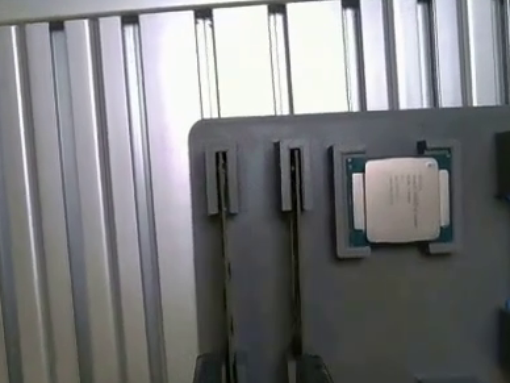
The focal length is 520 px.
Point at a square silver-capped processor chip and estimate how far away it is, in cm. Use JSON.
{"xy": [404, 183], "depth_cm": 25.8}
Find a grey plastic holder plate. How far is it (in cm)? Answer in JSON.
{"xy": [397, 315], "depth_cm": 27.5}
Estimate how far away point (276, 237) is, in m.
0.274
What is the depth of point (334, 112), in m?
0.272
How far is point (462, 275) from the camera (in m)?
0.274
